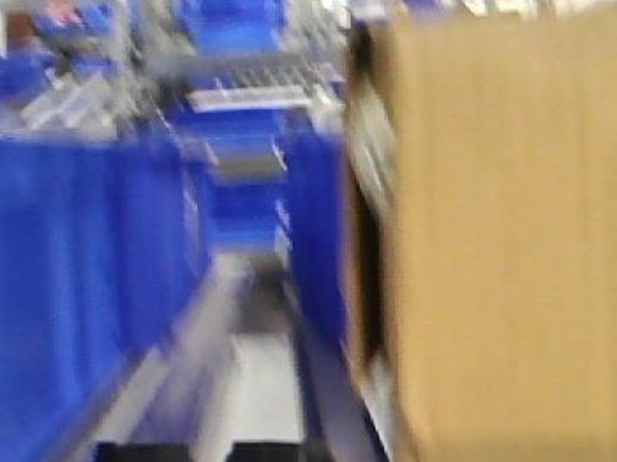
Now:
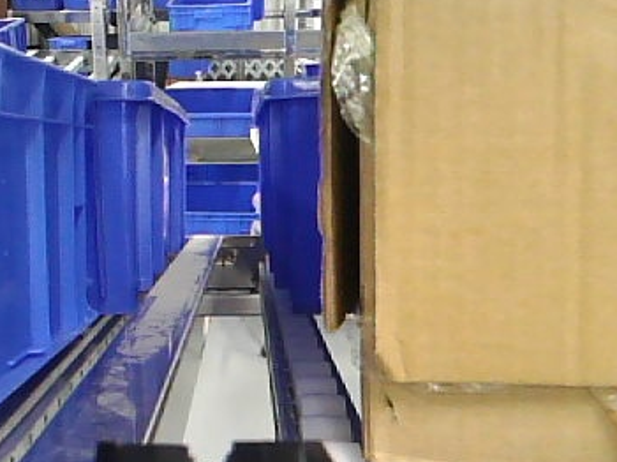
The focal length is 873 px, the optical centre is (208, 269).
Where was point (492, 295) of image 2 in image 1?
[515, 368]
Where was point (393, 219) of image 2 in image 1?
[411, 295]
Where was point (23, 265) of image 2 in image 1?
[51, 332]
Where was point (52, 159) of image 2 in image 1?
[74, 222]
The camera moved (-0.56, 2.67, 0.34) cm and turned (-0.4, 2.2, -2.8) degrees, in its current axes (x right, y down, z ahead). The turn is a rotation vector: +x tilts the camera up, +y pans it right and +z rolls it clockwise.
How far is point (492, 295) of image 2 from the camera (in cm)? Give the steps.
In image 1: (515, 368)
Lens distortion: small
With the camera's turn undone = (515, 368) rotated by (0.4, -2.2, 2.8) degrees = (473, 374)
Parallax in y = 374 - 295 = 79 px
Pixels from centre = 374 - 269 = 105 px
Depth = (focal length * move down - pixels from centre * move ahead) / parallax = (873 * 2.67 - 105 * 0.34) / 79 = (2330.91 - 35.7) / 79 = 2295.21 / 79 = 29.1 cm
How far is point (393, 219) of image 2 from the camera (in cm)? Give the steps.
In image 1: (411, 295)
Lens distortion: small
With the camera's turn undone = (411, 295) rotated by (0.4, -2.2, 2.8) degrees = (375, 298)
Parallax in y = 298 - 219 = 79 px
Pixels from centre = 298 - 269 = 29 px
Depth = (focal length * move down - pixels from centre * move ahead) / parallax = (873 * 2.67 - 29 * 0.34) / 79 = (2330.91 - 9.86) / 79 = 2321.05 / 79 = 29.4 cm
